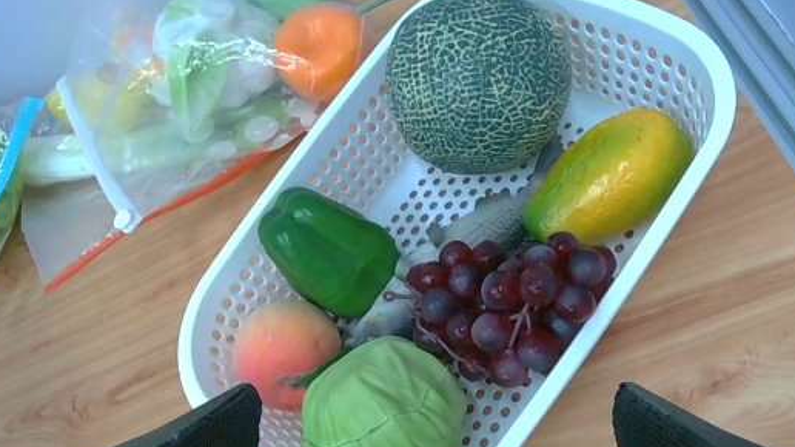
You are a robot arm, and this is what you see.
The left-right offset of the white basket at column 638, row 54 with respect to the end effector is 0.123 meters to the right.
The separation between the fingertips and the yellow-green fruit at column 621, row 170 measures 0.244 meters.
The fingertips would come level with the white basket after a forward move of 0.280 meters.
